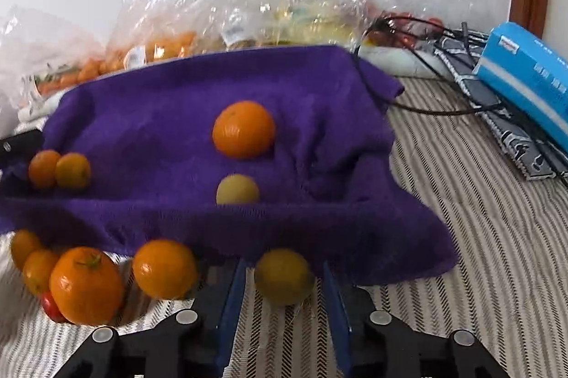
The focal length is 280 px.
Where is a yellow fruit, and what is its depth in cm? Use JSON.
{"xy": [284, 277], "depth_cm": 11.5}
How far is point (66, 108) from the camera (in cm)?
25.5
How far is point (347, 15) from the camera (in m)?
0.23
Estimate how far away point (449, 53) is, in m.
0.23
